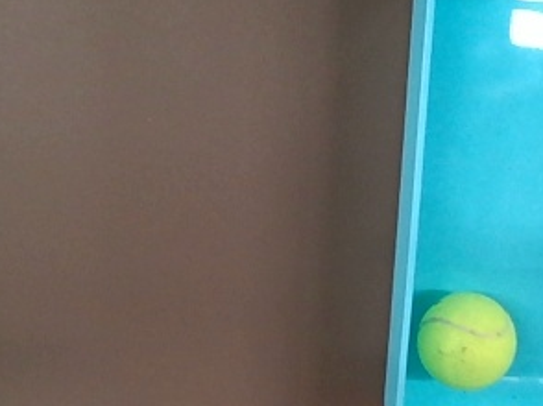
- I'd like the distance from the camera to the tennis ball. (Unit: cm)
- 45.6 centimetres
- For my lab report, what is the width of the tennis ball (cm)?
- 6.3 centimetres
